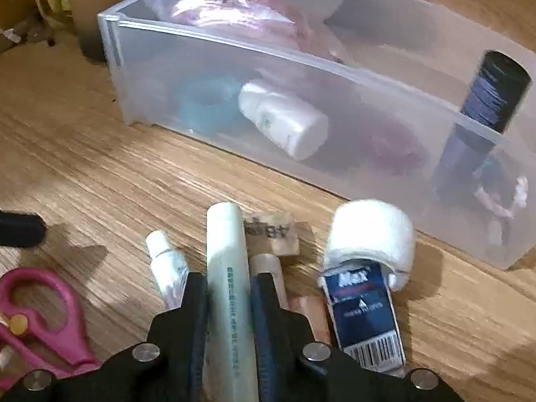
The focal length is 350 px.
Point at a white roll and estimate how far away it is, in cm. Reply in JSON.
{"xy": [372, 241], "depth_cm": 12.3}
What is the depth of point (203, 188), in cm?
18.6
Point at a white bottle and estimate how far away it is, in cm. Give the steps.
Position in the image: (284, 119)
Edge pixels: (244, 84), (320, 146)
Span in pixels = √((320 - 244)² + (146 - 84)²) = 98 px
Real span ≈ 4.6 cm
Distance from the camera = focal length · real span / span in pixels = 350 · 4.6 / 98 = 16.4 cm
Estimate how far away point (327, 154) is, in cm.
16.3
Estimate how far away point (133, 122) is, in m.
0.222
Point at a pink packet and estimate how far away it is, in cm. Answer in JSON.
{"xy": [232, 8], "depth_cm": 13.9}
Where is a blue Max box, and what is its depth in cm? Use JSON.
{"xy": [362, 316], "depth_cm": 12.5}
